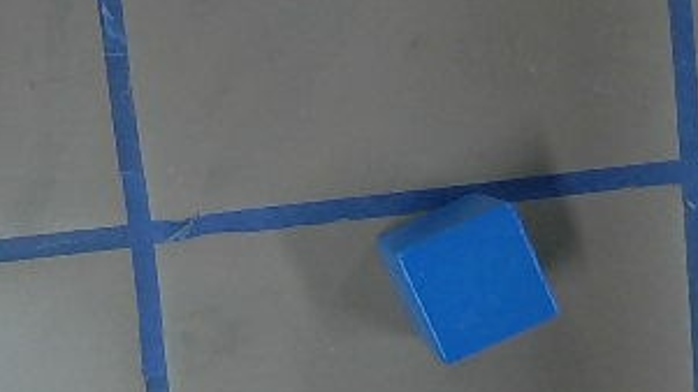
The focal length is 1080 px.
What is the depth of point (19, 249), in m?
0.459
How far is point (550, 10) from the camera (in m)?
0.453
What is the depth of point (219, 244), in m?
0.461
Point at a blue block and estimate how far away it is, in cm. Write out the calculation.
Pixel: (464, 265)
Edges: (406, 304), (531, 247)
Size in pixels = sqrt((531 - 406)^2 + (304 - 247)^2) = 137 px
Real size: about 5.2 cm
Depth = focal length * real size / size in pixels = 1080 * 5.2 / 137 = 41.0 cm
